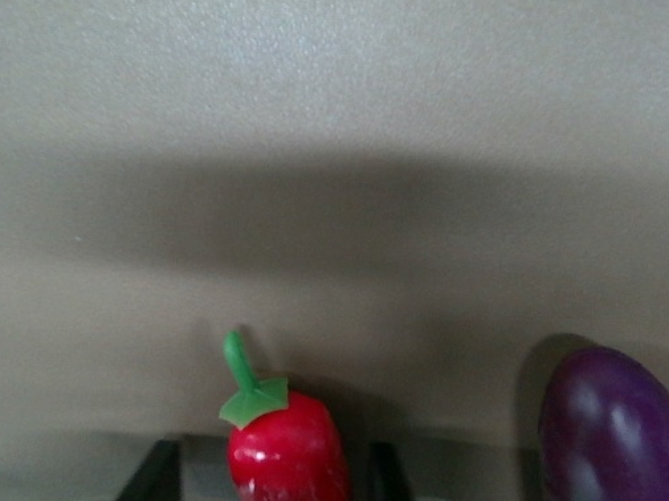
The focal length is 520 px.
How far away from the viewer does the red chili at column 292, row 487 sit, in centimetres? 13.0cm
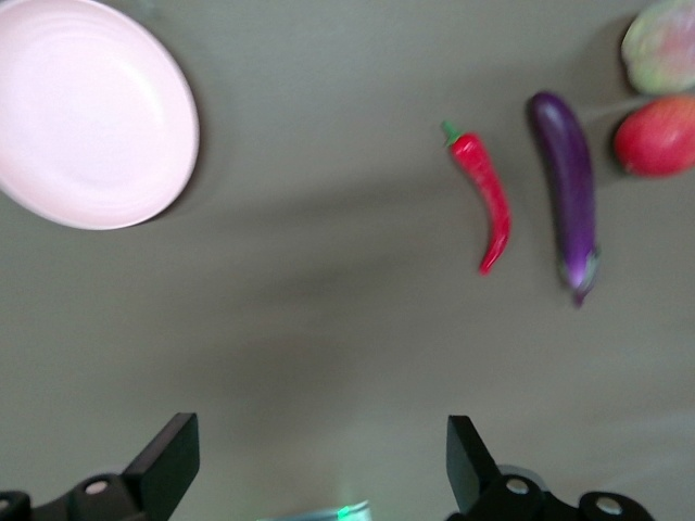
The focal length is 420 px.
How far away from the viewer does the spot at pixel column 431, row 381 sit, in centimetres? 52.6cm
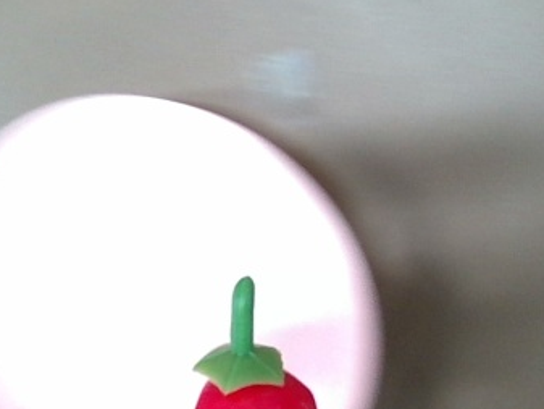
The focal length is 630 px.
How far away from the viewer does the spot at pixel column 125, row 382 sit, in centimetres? 29.2cm
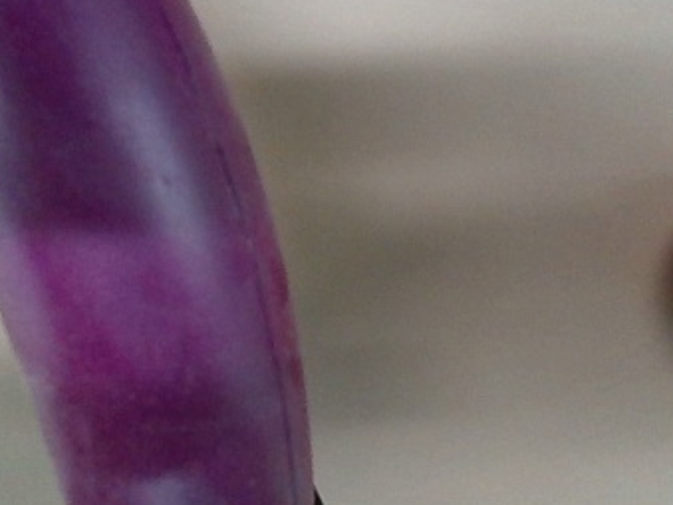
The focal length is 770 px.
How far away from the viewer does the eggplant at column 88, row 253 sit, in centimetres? 7.8cm
